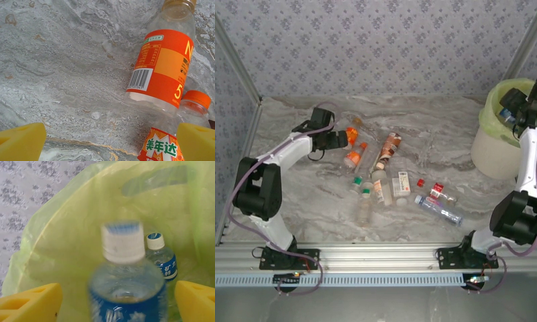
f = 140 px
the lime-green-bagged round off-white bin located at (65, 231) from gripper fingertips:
4 in
